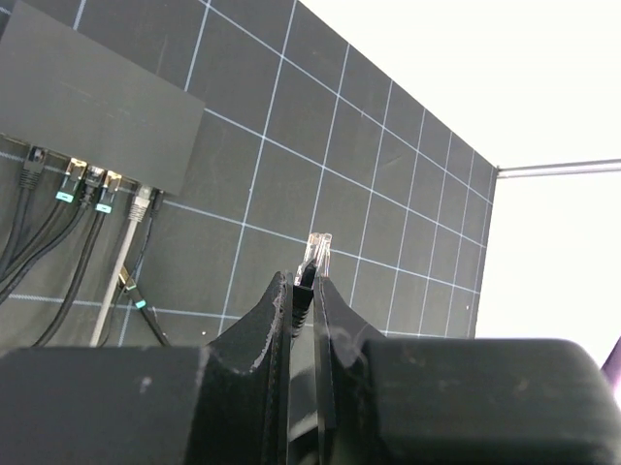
The difference in camera distance, the spot at pixel (427, 77) minus the spot at pixel (279, 217), is fourteen centimetres.
The difference in camera distance, the spot at pixel (282, 240) minus the spot at pixel (38, 110), is twenty centimetres.
The difference in camera distance, the spot at pixel (442, 180) minus the spot at pixel (554, 60), is twenty-two centimetres.
